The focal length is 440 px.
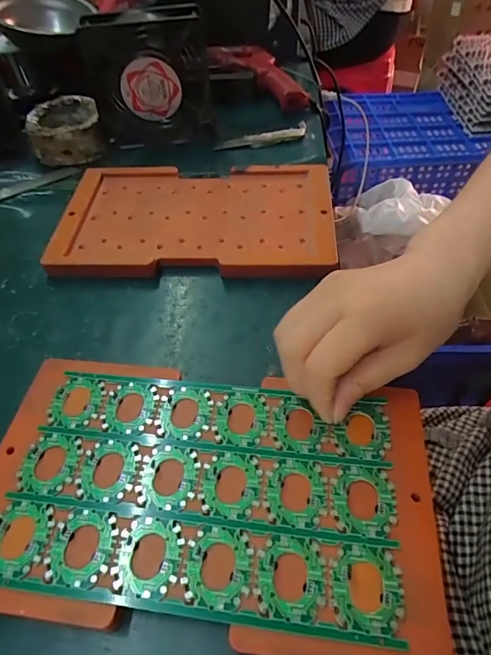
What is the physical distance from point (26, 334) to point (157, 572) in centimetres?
20.1

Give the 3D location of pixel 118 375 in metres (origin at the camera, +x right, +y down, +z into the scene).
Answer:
(-0.082, 0.031, 0.281)

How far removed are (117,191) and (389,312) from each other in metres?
0.303

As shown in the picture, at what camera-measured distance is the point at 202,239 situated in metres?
0.369

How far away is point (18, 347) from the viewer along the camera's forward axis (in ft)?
1.034

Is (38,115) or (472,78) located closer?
(38,115)

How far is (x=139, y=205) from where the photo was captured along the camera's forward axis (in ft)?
1.316

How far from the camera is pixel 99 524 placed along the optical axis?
0.729ft

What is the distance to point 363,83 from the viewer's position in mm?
1326

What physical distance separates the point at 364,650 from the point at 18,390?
24.8cm

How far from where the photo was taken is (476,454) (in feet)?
1.135

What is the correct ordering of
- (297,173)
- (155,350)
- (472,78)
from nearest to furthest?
(155,350) → (297,173) → (472,78)

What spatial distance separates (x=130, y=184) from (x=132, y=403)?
0.244 meters

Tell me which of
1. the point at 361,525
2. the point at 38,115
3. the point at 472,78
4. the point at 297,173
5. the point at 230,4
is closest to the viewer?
the point at 361,525

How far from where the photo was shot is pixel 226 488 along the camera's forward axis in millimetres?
232

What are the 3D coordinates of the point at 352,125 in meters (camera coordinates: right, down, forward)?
(0.281, -0.528, 1.137)

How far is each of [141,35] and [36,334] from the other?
305mm

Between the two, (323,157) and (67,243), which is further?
(323,157)

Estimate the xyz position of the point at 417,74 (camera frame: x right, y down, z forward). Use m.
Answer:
(0.754, -1.112, 1.915)

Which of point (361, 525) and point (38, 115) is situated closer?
point (361, 525)

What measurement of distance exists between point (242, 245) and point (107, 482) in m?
0.209

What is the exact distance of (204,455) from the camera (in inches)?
9.59

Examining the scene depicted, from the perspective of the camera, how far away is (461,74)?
114.1 cm
